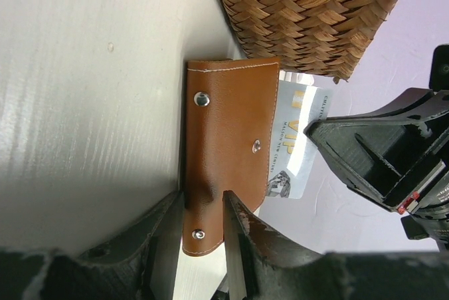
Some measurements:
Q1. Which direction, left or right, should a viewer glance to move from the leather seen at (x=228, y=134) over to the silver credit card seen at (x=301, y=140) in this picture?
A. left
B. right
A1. B. right

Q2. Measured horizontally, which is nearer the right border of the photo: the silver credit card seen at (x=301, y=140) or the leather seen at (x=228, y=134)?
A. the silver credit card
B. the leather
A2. A. the silver credit card

